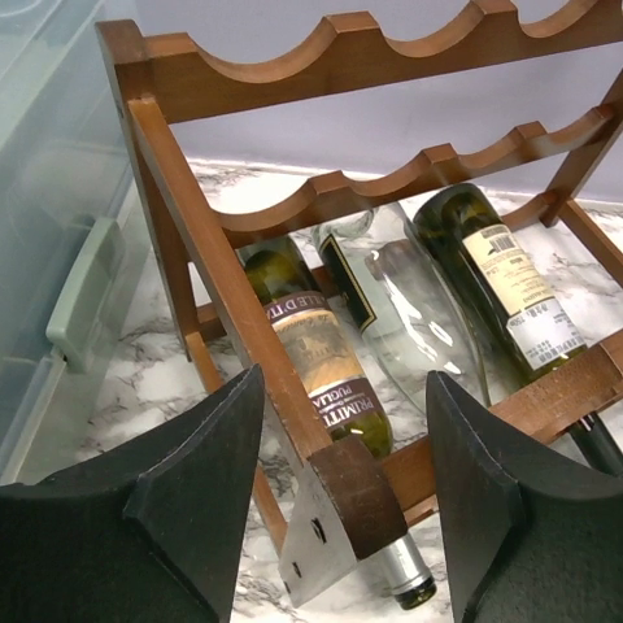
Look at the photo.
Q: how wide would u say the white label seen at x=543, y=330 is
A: 4.9 centimetres
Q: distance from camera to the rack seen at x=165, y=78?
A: 22.1 centimetres
